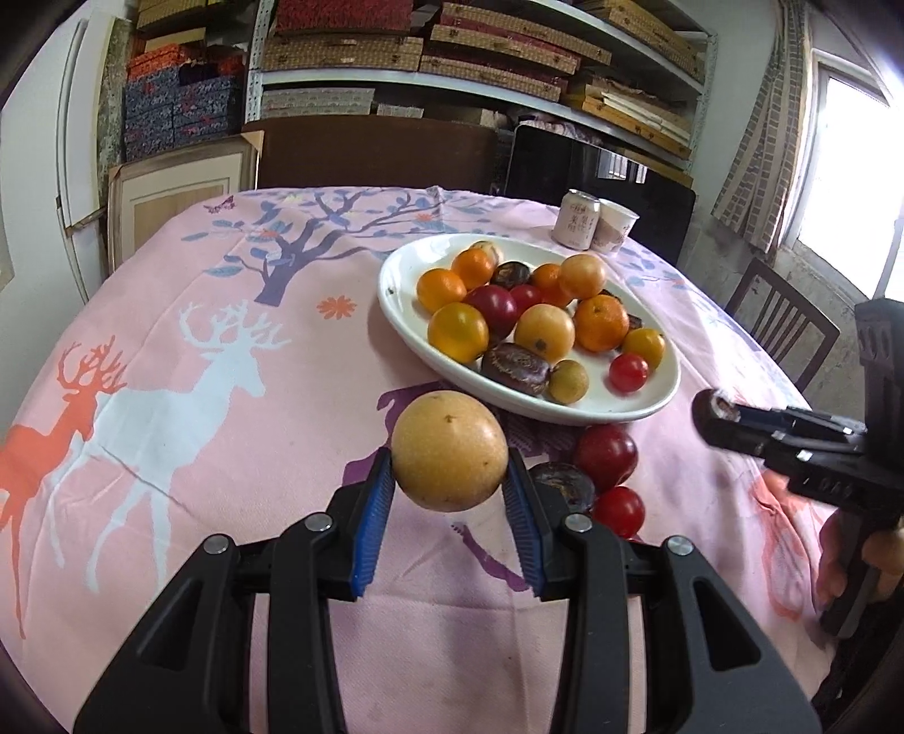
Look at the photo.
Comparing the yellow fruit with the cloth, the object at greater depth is the cloth.
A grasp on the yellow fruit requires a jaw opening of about 3.6cm.
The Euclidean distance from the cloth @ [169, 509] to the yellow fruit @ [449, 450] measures 14.6cm.
